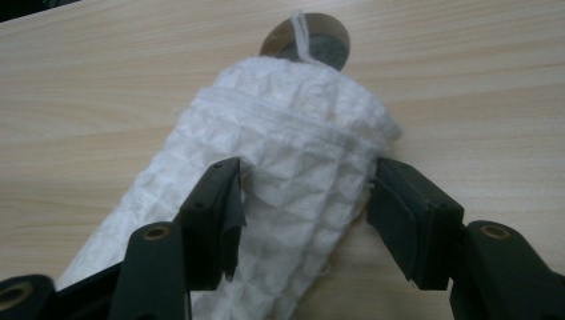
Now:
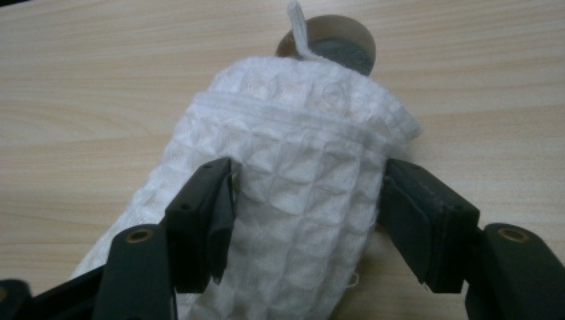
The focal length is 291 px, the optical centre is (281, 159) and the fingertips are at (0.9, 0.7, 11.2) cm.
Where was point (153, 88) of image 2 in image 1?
[153, 85]
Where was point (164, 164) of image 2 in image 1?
[166, 151]
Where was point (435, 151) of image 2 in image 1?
[419, 142]
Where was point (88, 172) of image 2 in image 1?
[96, 162]
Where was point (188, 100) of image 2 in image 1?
[189, 95]
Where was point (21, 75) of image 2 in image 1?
[38, 77]
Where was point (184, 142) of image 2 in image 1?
[185, 132]
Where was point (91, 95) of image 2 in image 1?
[98, 93]
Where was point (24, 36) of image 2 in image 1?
[41, 42]
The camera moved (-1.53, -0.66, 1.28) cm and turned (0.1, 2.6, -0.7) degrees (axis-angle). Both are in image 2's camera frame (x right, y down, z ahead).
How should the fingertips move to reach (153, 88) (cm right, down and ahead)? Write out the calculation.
Match in image 1: (153, 85)
Lens distortion: small
With the camera's turn undone = (153, 85) rotated by (-0.1, -2.6, 0.7) degrees = (138, 82)
Shift in x = 138 − 153 = -15 px
Pixels from centre = 138 − 281 = -143 px
Depth = (focal length × move right − pixels from centre × move ahead) / shift = (291 × (-1.53) − (-143) × 1.28) / (-15) = (-445.23 − (-183.04)) / (-15) = -262.19 / (-15) = 17.5 cm
Right of the camera = (x − centre x) × depth / focal length = (153 − 281) × 17.5 / 291 = -7.7 cm
Down from the camera = (y − centre y) × depth / focal length = (88 − 159) × 17.5 / 291 = -4.3 cm
Offset = (right, down, depth) − fingertips = (-7.7, -4.3, 17.5) − (0.9, 0.7, 11.2) = (-8.6, -5.0, 6.3) cm
Between the fingers? no
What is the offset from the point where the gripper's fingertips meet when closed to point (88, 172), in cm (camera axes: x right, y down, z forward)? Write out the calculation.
Match in image 1: (96, 162)
Lens distortion: small
With the camera's turn undone = (96, 162) rotated by (-0.1, -2.6, 0.7) degrees = (77, 160)
Shift in y = 160 − 172 = -12 px
Pixels from centre = 160 − 159 = 1 px
Depth = (focal length × move down − pixels from centre × move ahead) / shift = (291 × (-0.66) − 1 × 1.28) / (-12) = (-192.06 − 1.28) / (-12) = -193.34 / (-12) = 16.1 cm
Right of the camera = (x − centre x) × depth / focal length = (88 − 281) × 16.1 / 291 = -10.7 cm
Down from the camera = (y − centre y) × depth / focal length = (172 − 159) × 16.1 / 291 = 0.7 cm
Offset = (right, down, depth) − fingertips = (-10.7, 0.7, 16.1) − (0.9, 0.7, 11.2) = (-11.6, 0.0, 4.9) cm
Between the fingers? no
